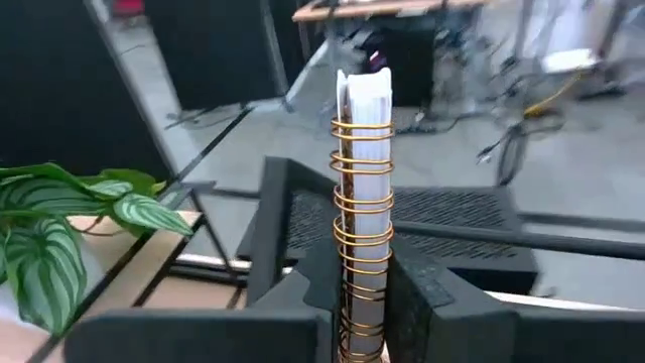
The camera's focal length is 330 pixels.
What is the distance between the camera and the spot at (378, 47)? (Unit: feet)
7.1
In this photo, does the spot at (554, 179) lie less than 3.8 ft from the point the shot was taken from?
no
Which of these two is further from the camera: the spot at (425, 218), the spot at (584, 230)?
spot at (584, 230)
Please tell me the depth of the spot at (209, 50) as seen from the camera. (Unit: feet)
8.4
